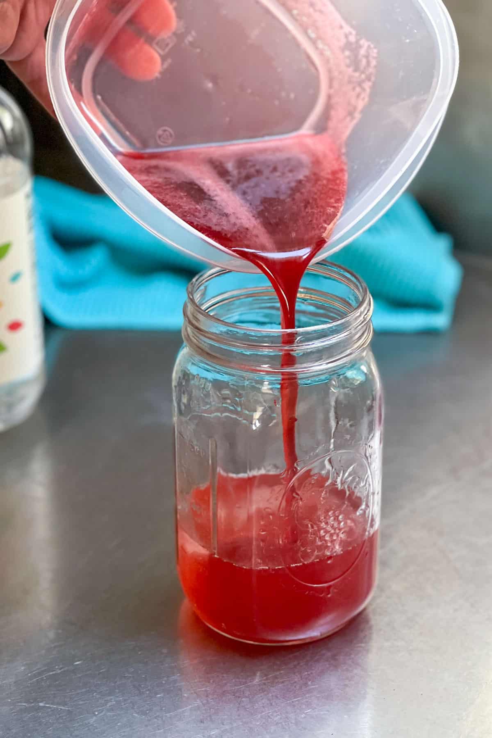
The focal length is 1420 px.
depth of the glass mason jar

531 mm

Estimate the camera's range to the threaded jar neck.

495 mm

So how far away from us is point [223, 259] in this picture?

517 mm

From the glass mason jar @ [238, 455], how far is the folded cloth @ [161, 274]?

268 mm

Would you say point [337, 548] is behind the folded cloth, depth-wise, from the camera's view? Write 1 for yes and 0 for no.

0

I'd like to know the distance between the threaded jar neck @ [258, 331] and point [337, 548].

89 mm

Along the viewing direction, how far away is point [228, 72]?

531 mm

